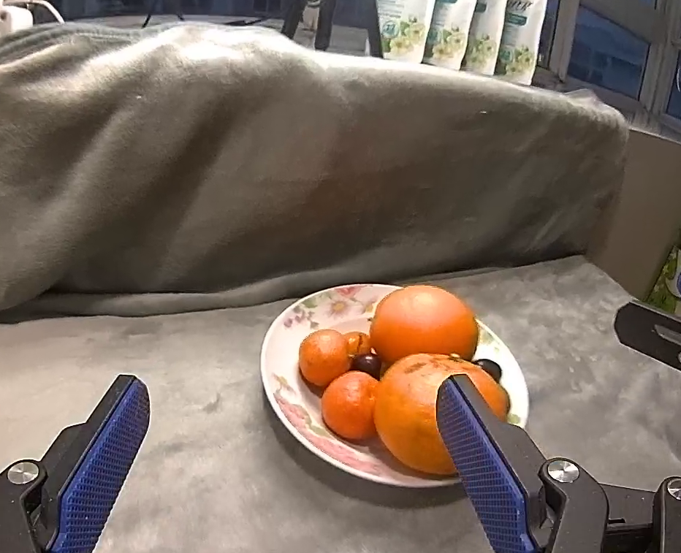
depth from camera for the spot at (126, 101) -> 0.245 meters
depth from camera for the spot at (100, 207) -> 0.265 meters
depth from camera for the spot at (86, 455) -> 0.073 meters
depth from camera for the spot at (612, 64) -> 1.405 meters
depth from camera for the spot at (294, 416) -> 0.240 meters
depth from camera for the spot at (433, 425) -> 0.200 meters
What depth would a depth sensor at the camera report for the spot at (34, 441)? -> 0.207 meters
